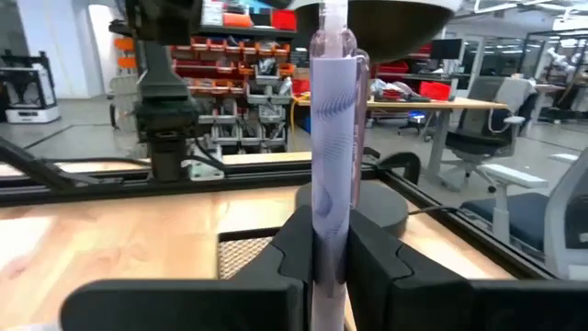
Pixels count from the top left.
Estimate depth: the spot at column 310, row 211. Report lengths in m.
~0.10 meters
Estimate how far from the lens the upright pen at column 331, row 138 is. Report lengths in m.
~0.07 meters
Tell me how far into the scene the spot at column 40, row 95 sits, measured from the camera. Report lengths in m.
~4.10 meters
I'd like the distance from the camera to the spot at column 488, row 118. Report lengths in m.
~2.61 meters
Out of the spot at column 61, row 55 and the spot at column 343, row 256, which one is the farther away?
The spot at column 61, row 55
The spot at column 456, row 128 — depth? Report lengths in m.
~2.85 meters
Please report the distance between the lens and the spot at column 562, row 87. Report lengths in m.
~4.68 meters
